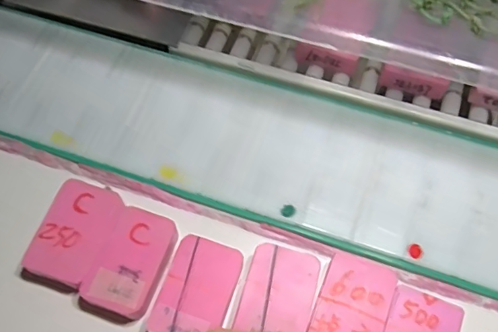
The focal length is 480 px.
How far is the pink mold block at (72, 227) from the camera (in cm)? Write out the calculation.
Endpoints: (98, 186), (45, 278)
Actual span ≈ 7.5 cm
Apparent span = √((98 - 45)² + (278 - 186)²) = 106 px
Distance = focal length · actual span / apparent span = 480 · 7.5 / 106 = 34.0 cm
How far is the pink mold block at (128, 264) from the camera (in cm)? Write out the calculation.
Endpoints: (151, 212), (106, 316)
Actual span ≈ 7.8 cm
Apparent span = √((151 - 106)² + (316 - 212)²) = 113 px
Distance = focal length · actual span / apparent span = 480 · 7.8 / 113 = 33.1 cm
